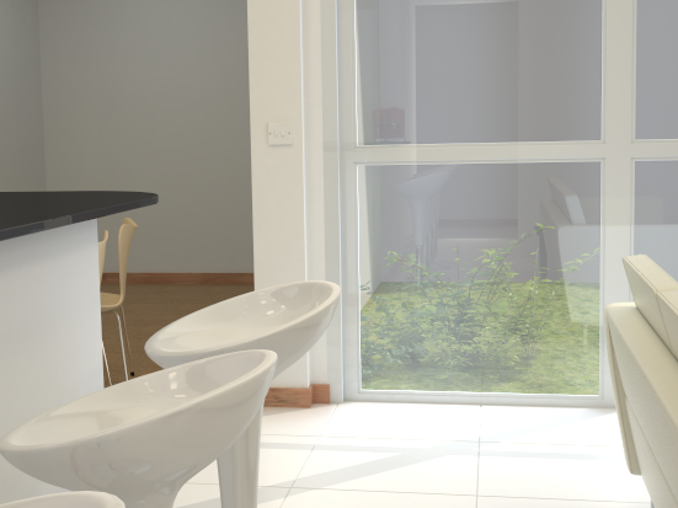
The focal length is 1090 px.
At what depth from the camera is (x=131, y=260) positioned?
9803 mm

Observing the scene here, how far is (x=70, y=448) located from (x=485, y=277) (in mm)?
3990

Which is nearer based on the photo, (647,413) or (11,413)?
(11,413)

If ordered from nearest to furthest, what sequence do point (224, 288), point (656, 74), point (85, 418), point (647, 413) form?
point (85, 418)
point (647, 413)
point (656, 74)
point (224, 288)

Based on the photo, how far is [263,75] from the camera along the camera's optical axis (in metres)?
5.21

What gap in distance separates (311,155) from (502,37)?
1.06m

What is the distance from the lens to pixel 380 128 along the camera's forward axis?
5.32m

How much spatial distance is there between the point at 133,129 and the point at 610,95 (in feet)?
18.0

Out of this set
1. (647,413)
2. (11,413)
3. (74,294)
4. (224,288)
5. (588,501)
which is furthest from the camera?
(224,288)

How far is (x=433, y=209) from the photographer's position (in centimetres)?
533

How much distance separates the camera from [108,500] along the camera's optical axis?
1.07 m

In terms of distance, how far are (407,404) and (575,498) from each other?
1.48 meters

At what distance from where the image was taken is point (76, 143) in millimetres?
9742

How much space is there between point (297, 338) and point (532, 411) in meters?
3.20

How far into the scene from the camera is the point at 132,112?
31.6 ft

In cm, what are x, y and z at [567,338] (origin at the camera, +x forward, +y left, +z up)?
(531, -109, -41)

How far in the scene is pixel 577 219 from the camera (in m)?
5.24

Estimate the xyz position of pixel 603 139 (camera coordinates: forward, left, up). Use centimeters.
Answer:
(518, -123, 54)

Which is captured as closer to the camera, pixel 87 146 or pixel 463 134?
pixel 463 134

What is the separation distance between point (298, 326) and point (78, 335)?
0.53 metres

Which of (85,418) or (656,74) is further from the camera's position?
(656,74)

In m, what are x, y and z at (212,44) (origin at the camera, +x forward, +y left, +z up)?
(9.46, 1.11, 1.83)

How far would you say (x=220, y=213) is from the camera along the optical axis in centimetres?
963
